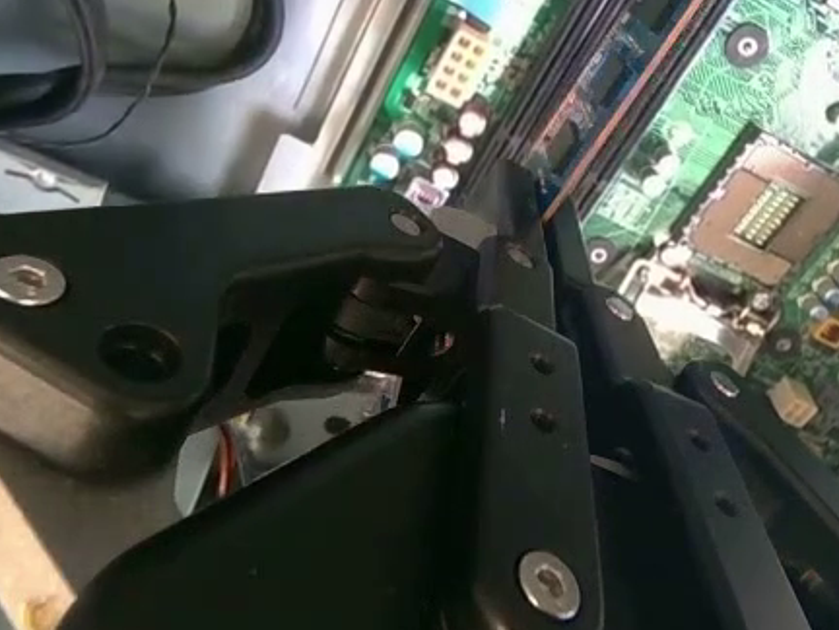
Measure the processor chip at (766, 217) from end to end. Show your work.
Real size ~ 4.0 cm
Opposite edges: (736, 269), (803, 156)
Size in pixels = sqrt((803 - 736)**2 + (269 - 156)**2) = 131 px
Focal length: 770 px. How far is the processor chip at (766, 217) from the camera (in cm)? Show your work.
Distance = focal length * real size / size in pixels = 770 * 4.0 / 131 = 23.5 cm
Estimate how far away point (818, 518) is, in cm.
9.4
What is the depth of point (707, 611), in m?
0.068
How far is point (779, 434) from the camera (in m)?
0.109
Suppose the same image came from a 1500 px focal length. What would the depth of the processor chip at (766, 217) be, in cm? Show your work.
Distance = focal length * real size / size in pixels = 1500 * 4.0 / 131 = 45.8 cm
